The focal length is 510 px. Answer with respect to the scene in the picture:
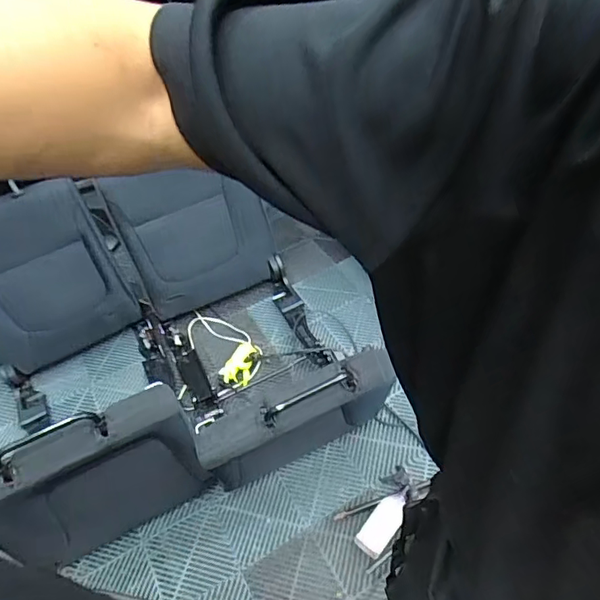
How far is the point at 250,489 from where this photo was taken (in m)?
1.367

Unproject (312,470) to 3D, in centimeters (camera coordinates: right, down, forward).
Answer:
(3.3, 46.4, 138.4)

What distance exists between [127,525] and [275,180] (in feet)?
4.166

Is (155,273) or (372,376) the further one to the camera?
(155,273)

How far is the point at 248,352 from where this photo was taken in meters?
1.612

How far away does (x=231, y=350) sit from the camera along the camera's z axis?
1.647 metres

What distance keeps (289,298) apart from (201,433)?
74.8 centimetres

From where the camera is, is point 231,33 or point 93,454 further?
point 93,454

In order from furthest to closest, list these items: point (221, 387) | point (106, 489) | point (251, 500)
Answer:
point (221, 387) > point (251, 500) > point (106, 489)

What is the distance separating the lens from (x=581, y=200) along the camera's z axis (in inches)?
7.71

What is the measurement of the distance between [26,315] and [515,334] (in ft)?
5.087

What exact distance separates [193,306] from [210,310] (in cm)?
6.3

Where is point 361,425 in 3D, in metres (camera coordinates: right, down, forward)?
(0.172, 0.350, 1.425)

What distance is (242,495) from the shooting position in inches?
53.49

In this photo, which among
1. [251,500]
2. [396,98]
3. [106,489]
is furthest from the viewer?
[251,500]

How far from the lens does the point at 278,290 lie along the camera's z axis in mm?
1750

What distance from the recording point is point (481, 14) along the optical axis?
20.0 centimetres

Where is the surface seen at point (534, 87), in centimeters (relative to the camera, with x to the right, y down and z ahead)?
(8.9, -8.1, 19.4)

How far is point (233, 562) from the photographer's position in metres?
1.256

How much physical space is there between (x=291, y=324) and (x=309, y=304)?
9.4cm

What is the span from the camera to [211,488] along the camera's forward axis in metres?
1.356

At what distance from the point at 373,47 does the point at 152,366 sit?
5.114ft
